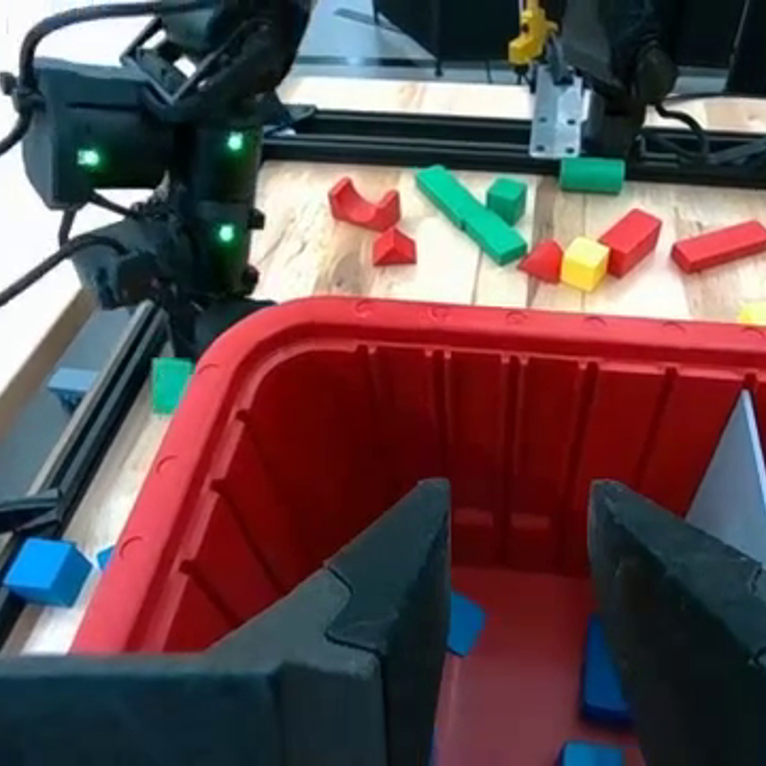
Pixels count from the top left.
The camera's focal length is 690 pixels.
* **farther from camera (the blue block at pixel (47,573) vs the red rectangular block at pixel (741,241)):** The red rectangular block
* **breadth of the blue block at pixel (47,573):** 0.040 m
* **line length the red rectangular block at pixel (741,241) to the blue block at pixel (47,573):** 0.586 m
